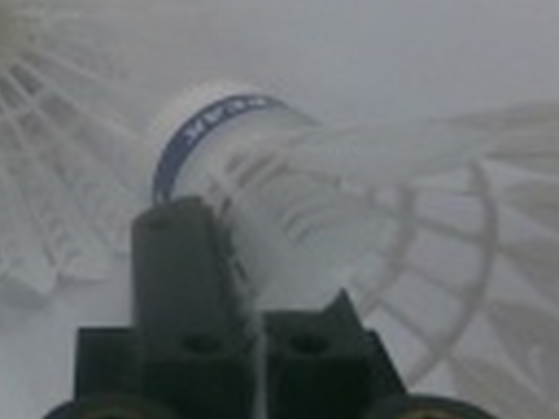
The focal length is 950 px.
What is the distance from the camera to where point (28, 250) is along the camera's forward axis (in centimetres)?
18.2

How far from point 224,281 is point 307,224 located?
2.3 cm

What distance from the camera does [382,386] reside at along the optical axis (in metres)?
0.083

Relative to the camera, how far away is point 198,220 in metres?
0.109

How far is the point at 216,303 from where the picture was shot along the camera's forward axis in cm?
8.8

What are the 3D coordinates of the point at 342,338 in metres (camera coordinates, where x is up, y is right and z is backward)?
(-0.011, 0.005, -0.083)

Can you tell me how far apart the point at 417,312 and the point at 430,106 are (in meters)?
0.076

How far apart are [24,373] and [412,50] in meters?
0.108

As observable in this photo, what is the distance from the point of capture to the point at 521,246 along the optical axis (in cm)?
13.4

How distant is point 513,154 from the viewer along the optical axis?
13.5 cm

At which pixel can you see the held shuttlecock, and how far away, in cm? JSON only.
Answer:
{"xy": [517, 237], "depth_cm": 13.4}

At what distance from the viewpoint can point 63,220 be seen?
0.610ft

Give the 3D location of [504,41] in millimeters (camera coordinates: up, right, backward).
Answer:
(36, 46, -212)

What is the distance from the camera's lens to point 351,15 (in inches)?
8.72
